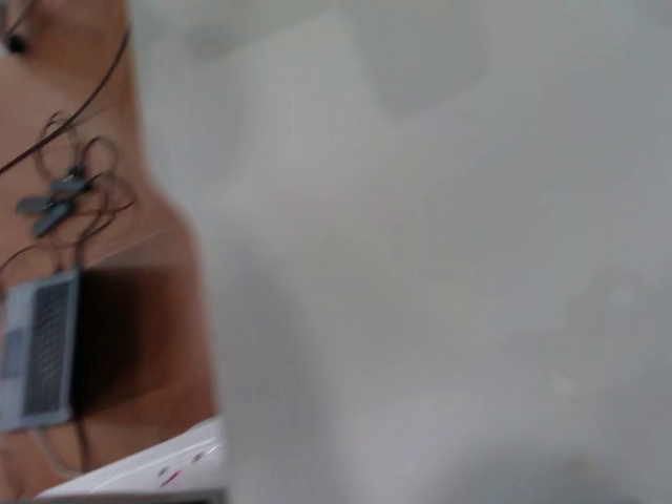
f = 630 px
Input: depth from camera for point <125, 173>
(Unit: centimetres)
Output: Estimated at 93.5cm.
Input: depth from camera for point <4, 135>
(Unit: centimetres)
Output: Estimated at 104.2cm.
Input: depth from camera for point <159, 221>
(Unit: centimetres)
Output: Estimated at 88.8cm.
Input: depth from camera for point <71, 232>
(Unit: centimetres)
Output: Estimated at 94.8cm.
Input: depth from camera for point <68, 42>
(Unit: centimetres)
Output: Estimated at 103.5cm.
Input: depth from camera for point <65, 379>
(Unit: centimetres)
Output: Estimated at 83.2cm.
